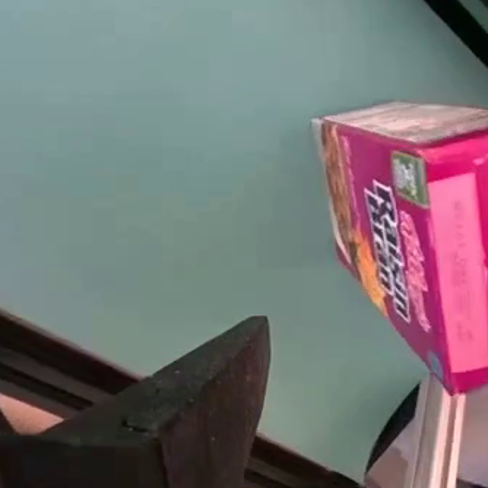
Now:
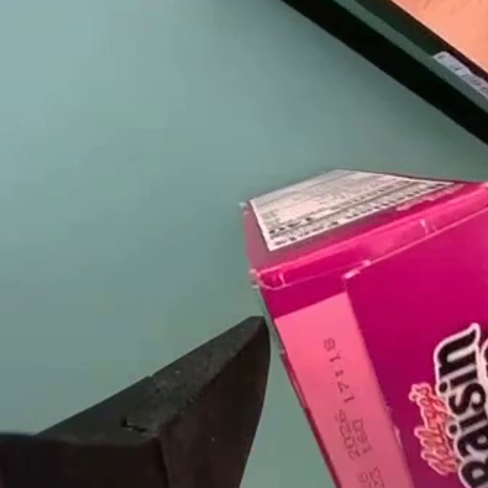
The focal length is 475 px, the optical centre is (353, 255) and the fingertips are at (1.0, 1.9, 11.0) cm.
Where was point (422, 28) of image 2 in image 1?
out of view
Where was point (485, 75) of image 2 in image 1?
out of view
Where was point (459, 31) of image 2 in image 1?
out of view
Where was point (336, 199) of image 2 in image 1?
[431, 119]
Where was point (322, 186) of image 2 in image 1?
[399, 111]
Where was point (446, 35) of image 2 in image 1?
out of view
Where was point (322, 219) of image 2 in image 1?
[435, 129]
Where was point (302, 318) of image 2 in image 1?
[445, 184]
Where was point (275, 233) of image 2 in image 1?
[398, 135]
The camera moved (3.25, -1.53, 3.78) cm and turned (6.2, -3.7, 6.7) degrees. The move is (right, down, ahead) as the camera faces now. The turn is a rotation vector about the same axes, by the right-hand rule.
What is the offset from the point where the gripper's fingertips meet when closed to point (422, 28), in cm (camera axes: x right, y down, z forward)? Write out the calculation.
In image 1: out of view, so can't triangulate
Depth ≈ 14.6 cm
Right of the camera = (x - centre x) × depth / focal length = (422 - 353) × 14.6 / 475 = 2.1 cm
Down from the camera = (y - centre y) × depth / focal length = (28 - 255) × 14.6 / 475 = -7.0 cm
Offset = (right, down, depth) - fingertips = (2.1, -7.0, 14.6) - (1.0, 1.9, 11.0) = (1.1, -8.9, 3.6) cm
Between the fingers? no
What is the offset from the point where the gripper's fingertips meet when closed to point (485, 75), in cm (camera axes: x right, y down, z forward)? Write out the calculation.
In image 1: out of view, so can't triangulate
Depth ≈ 15.4 cm
Right of the camera = (x - centre x) × depth / focal length = (485 - 353) × 15.4 / 475 = 4.3 cm
Down from the camera = (y - centre y) × depth / focal length = (75 - 255) × 15.4 / 475 = -5.8 cm
Offset = (right, down, depth) - fingertips = (4.3, -5.8, 15.4) - (1.0, 1.9, 11.0) = (3.3, -7.7, 4.4) cm
Between the fingers? no
